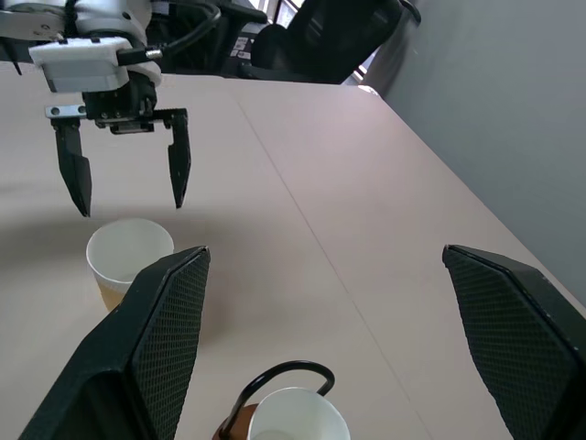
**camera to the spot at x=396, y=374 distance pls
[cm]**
41.0

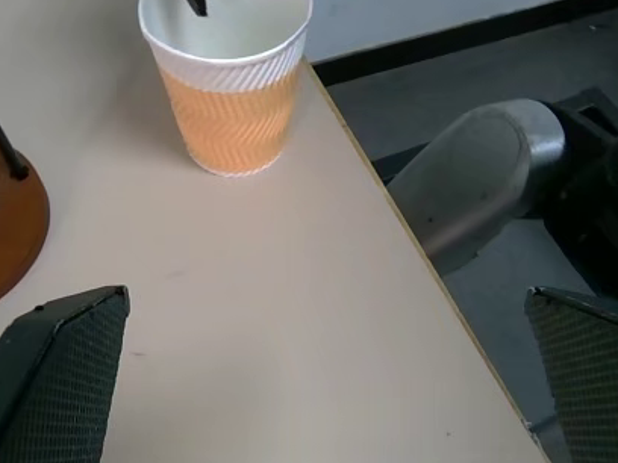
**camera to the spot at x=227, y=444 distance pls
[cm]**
24.6

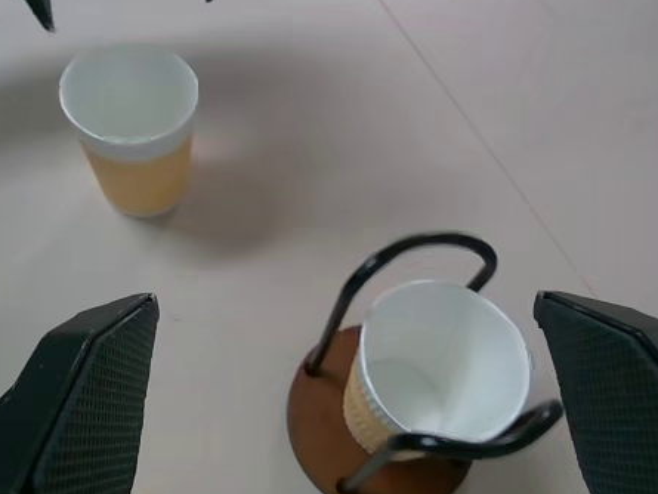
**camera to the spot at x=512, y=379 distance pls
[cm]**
26.4

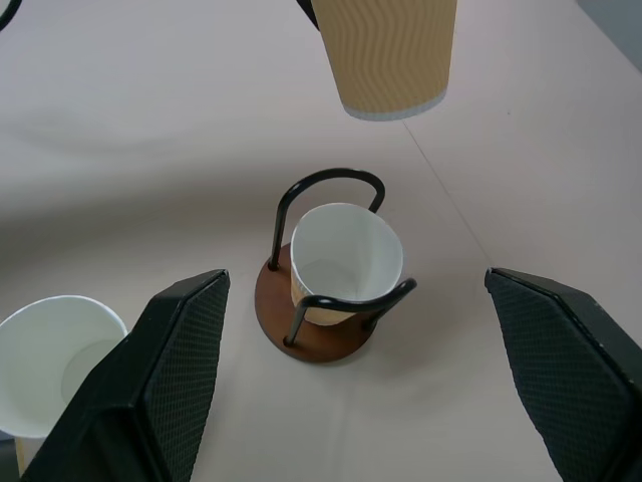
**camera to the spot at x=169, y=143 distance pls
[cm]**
37.5

